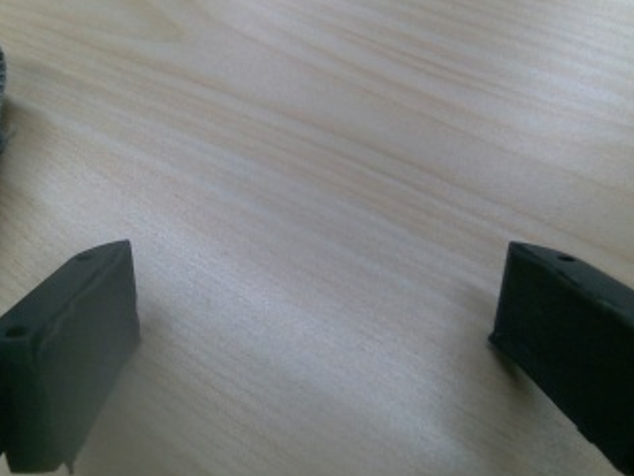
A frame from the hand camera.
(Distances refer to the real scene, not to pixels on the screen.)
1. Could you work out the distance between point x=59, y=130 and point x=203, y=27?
They're about 6.1 cm apart.
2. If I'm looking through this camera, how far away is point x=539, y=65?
I'd say 15.0 cm.
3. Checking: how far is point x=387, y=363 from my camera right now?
I'd say 10.2 cm.
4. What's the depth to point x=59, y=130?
12.6 cm from the camera.
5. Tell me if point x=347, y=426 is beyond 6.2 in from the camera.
nope
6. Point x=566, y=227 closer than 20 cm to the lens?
yep
